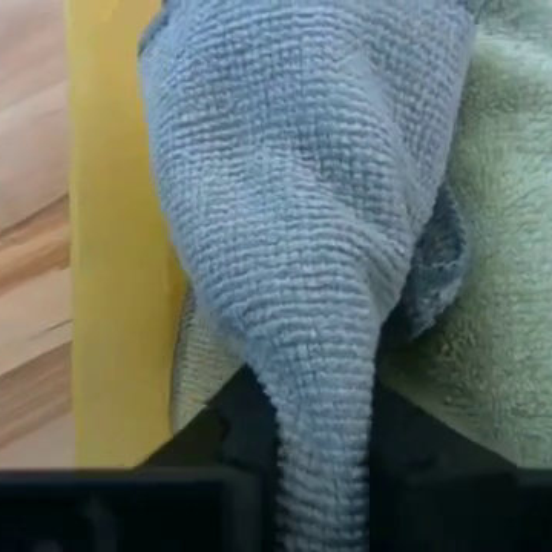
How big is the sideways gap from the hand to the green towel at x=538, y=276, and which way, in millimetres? Roughly 41 millimeters to the right for the green towel at x=538, y=276.
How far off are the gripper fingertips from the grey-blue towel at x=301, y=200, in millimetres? The fingertips are 47 millimeters from the grey-blue towel at x=301, y=200.
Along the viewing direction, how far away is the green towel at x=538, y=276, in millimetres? Estimated at 88 millimeters.
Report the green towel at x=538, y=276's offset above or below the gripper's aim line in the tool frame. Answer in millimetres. You need 26 millimeters up.
